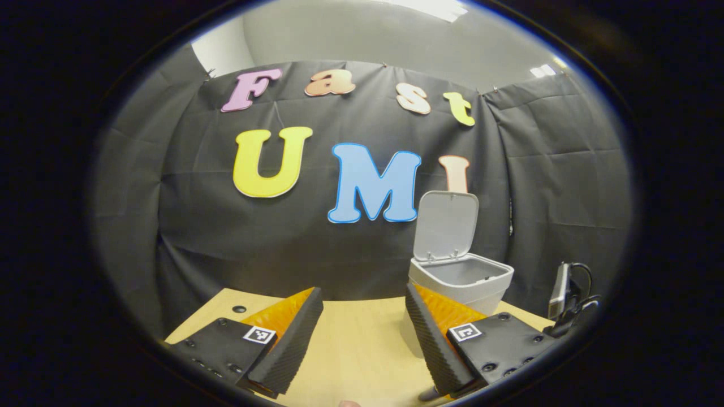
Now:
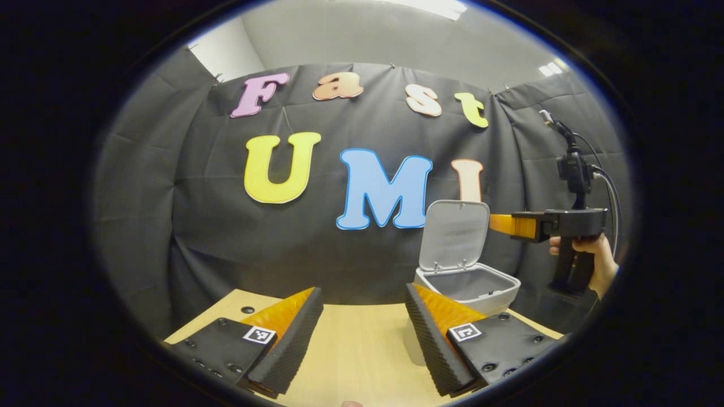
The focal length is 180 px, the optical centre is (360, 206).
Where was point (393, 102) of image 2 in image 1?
[384, 99]
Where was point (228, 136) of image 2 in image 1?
[217, 130]
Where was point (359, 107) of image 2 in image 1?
[351, 104]
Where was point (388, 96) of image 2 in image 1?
[379, 94]
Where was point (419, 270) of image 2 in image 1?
[414, 260]
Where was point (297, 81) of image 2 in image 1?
[289, 77]
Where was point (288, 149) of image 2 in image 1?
[279, 143]
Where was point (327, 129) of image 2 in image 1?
[318, 124]
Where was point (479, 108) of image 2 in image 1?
[467, 108]
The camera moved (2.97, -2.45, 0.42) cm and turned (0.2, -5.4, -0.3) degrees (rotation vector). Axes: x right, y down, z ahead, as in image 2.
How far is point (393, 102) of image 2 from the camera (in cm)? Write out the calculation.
Match in image 1: (384, 99)
Lens distortion: too large to triangulate
Depth by eye ≈ 72.6 cm
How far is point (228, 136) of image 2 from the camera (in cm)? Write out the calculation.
Match in image 1: (217, 130)
Lens distortion: too large to triangulate
Depth by eye ≈ 63.2 cm
